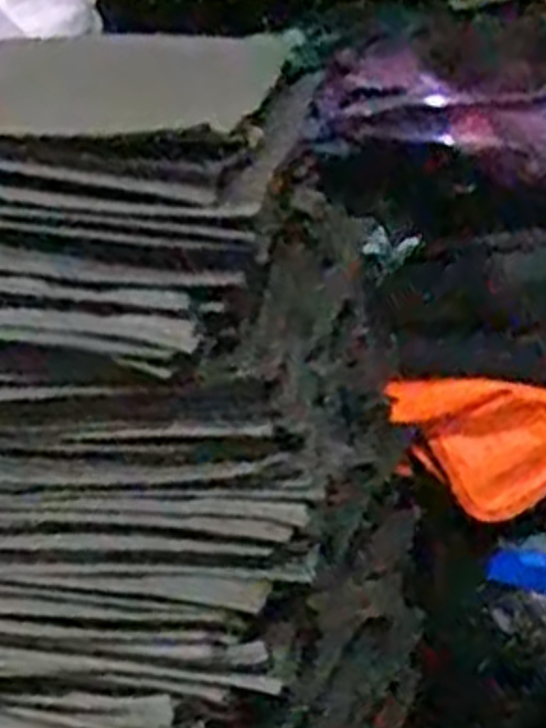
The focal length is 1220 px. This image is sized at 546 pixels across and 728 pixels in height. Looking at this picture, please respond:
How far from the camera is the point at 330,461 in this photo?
55.8cm

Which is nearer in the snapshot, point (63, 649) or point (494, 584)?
point (63, 649)

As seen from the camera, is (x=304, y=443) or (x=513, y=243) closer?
(x=304, y=443)

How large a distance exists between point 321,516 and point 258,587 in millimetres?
44

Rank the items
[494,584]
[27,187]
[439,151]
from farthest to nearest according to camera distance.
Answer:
[494,584]
[439,151]
[27,187]

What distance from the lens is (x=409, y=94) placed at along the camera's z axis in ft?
2.69

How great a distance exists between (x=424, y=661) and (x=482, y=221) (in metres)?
0.35

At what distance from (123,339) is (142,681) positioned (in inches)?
6.46

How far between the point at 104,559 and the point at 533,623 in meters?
0.48

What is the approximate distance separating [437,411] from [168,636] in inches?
12.81

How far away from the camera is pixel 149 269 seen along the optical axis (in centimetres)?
53.7

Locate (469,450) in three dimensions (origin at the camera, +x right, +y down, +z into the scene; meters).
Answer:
(0.138, 0.060, 0.847)

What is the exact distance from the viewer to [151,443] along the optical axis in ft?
1.84

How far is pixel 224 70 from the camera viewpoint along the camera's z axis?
78.8 centimetres

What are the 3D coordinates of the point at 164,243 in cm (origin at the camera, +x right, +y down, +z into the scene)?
(-4.6, -5.1, 53.8)

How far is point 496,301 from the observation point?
848mm

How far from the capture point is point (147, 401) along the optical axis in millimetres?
555

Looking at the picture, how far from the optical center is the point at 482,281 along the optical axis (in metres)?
0.84

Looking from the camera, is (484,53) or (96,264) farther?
(484,53)

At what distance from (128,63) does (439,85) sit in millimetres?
202

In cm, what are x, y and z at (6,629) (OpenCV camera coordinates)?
(-12.9, 12.8, 59.0)

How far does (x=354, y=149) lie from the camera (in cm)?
83.5

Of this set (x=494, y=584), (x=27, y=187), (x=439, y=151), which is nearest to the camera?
(x=27, y=187)
